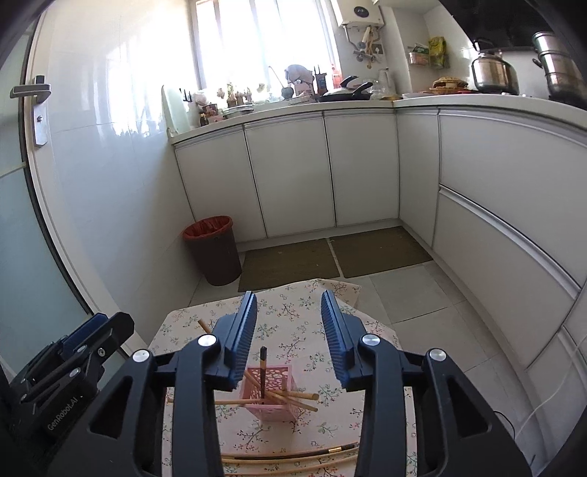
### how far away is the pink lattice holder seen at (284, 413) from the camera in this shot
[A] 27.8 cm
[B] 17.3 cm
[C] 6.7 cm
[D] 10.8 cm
A

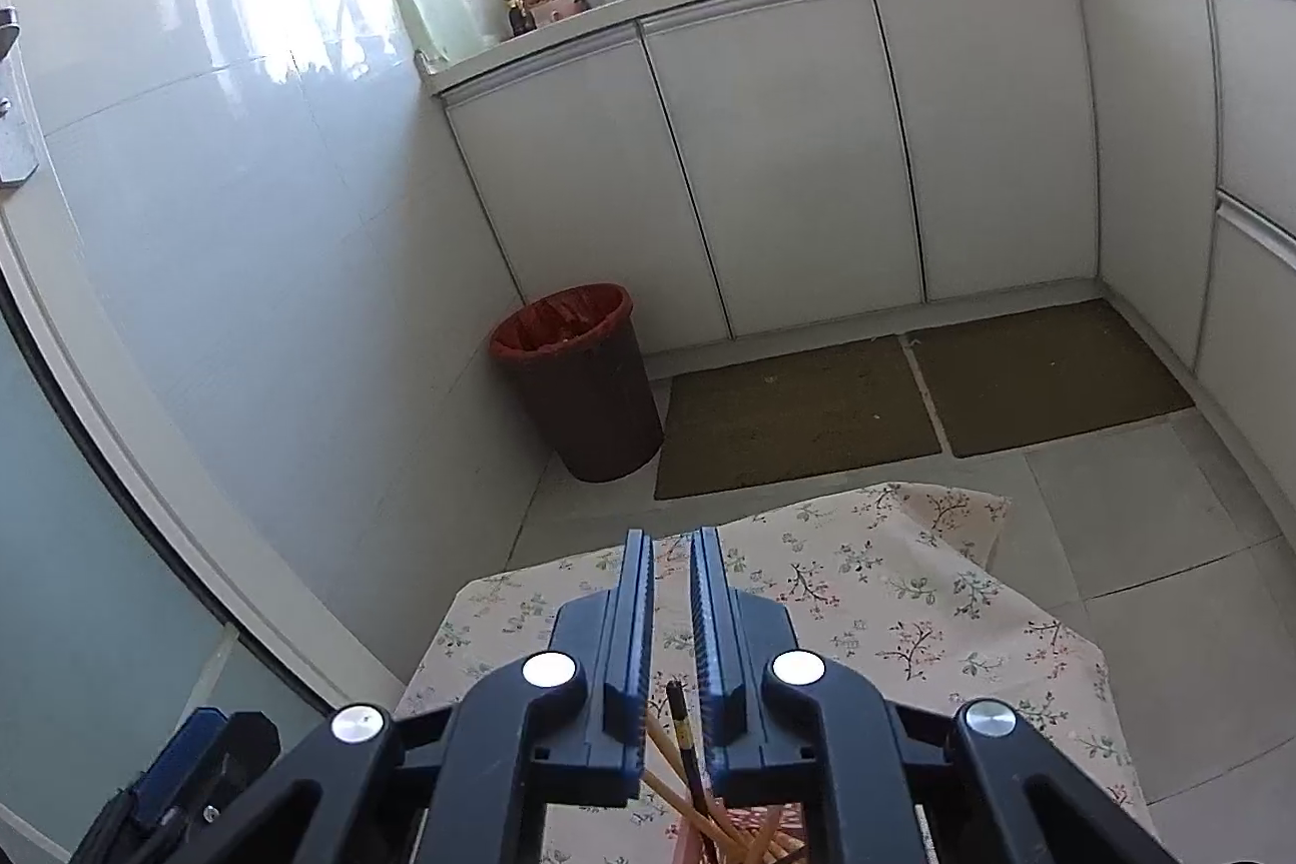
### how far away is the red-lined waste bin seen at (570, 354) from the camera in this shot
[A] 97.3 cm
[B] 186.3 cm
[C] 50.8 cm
A

